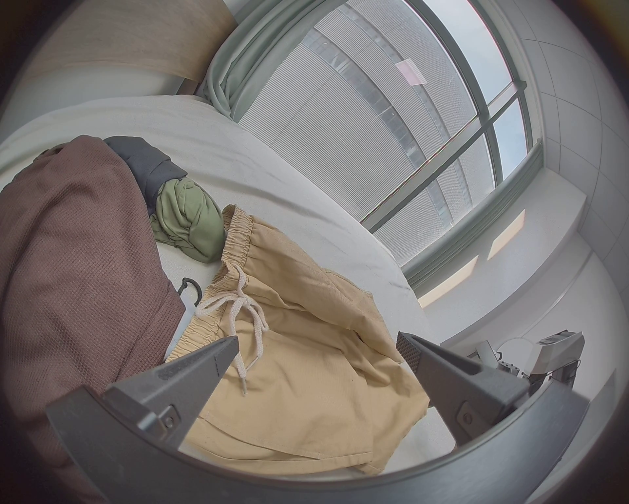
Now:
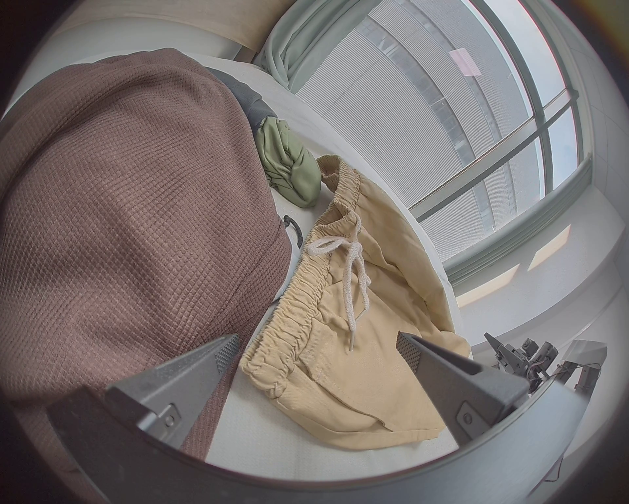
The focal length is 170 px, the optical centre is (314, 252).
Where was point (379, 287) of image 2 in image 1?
[288, 328]
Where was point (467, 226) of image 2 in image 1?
[424, 227]
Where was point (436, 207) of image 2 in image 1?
[390, 214]
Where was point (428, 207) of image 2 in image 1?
[383, 214]
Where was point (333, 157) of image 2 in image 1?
[234, 207]
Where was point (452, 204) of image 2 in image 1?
[405, 209]
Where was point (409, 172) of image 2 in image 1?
[359, 185]
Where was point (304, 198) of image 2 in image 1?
[205, 254]
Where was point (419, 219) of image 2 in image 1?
[373, 228]
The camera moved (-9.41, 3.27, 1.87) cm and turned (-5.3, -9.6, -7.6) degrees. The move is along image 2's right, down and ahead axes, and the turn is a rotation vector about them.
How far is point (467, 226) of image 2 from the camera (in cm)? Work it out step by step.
Match in image 1: (424, 227)
Lens distortion: too large to triangulate
Depth by eye: about 126.5 cm
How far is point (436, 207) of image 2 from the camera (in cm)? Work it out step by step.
Match in image 1: (390, 214)
Lens distortion: too large to triangulate
Depth by eye: about 118.4 cm
